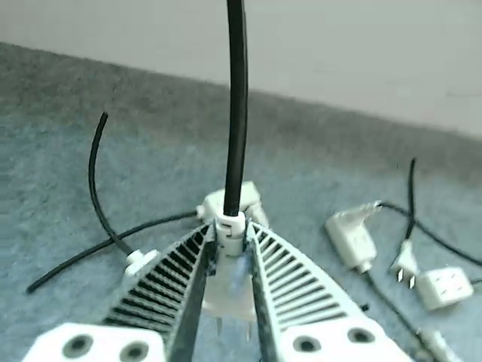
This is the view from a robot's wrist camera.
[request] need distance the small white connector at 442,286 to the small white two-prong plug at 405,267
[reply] approx. 34 mm
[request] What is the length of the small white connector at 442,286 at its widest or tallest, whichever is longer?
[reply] approx. 50 mm
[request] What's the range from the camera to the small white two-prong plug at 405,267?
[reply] approx. 327 mm
